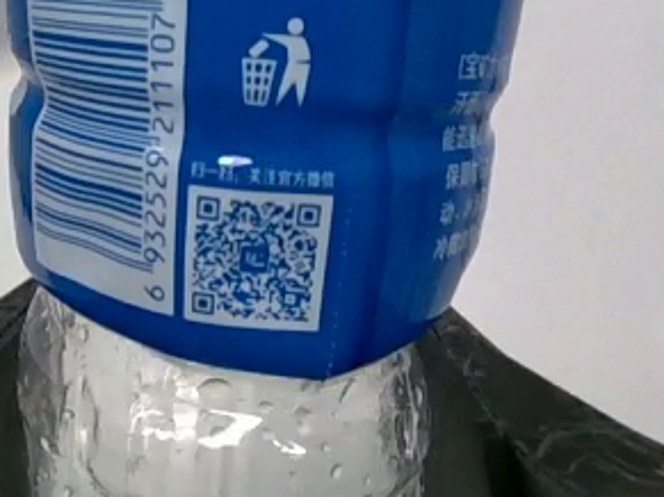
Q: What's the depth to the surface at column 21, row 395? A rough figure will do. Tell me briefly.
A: About 11 centimetres from the camera.
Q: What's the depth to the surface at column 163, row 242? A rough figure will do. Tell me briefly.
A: About 10 centimetres from the camera.
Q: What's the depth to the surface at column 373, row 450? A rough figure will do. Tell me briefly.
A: About 11 centimetres from the camera.
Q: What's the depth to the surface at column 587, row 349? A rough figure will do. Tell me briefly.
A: About 46 centimetres from the camera.
